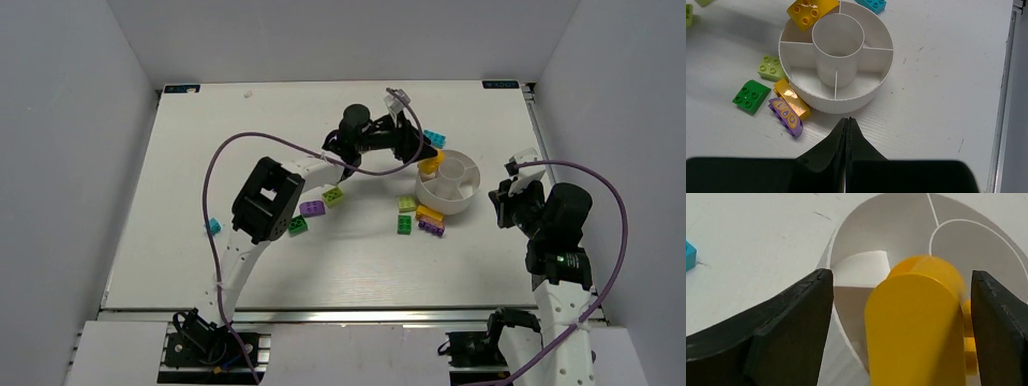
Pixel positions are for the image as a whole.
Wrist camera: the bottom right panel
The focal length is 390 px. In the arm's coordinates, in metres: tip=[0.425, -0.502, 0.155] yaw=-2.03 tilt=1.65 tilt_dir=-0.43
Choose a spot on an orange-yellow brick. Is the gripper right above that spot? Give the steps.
Orange-yellow brick: pixel (917, 339)
Where the gripper would land: (858, 335)
Error right in the picture ≈ 0.009 m
Error up in the picture ≈ -0.021 m
Picture right, in the arm's axes = (cos(yaw), sin(yaw)) = (cos(-2.03), sin(-2.03)) = (-0.443, -0.896)
Picture up, in the arm's axes = (-sin(yaw), cos(yaw)) = (0.896, -0.443)
Move = error right * picture right + error up * picture up = 0.009 * (-0.443, -0.896) + (-0.021) * (0.896, -0.443) = (-0.023, 0.001) m
New position = tip + move = (0.425, -0.502) + (-0.023, 0.001) = (0.402, -0.501) m
Distance to move = sqrt((-0.023)^2 + 0.001^2) = 0.023 m
Lined up (within 0.02 m)? 0.023 >= 0.02, so no
